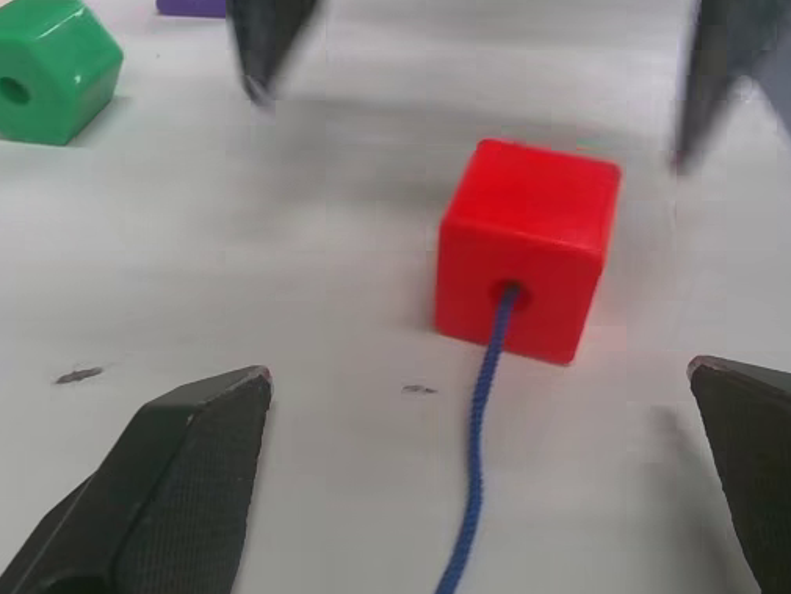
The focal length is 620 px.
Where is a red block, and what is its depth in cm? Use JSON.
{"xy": [530, 248], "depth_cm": 10.3}
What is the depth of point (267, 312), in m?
0.13
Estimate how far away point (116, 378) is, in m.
0.11
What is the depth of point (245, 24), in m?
0.12
